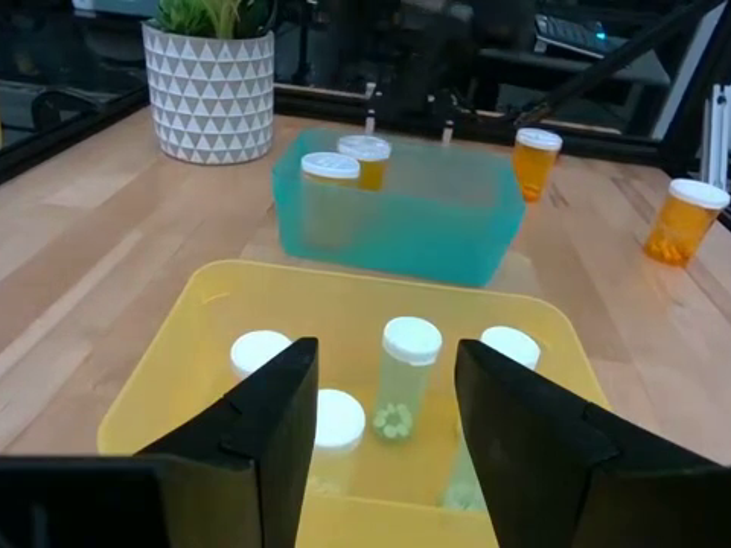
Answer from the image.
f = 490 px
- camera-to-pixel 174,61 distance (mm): 464
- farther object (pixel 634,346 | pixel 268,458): pixel 634,346
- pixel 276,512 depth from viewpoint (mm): 69
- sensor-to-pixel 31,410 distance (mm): 241
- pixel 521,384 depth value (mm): 82
